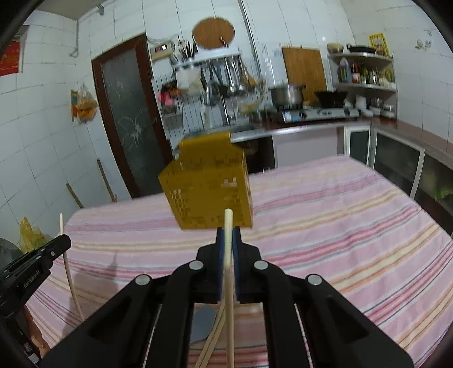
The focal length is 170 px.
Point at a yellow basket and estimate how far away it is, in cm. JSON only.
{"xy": [206, 182], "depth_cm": 28.6}
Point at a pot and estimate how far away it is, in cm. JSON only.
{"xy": [285, 95], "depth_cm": 105.8}
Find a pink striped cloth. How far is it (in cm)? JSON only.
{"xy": [329, 217], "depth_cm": 28.1}
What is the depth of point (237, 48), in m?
1.166
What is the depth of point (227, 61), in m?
1.196
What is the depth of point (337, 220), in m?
0.268
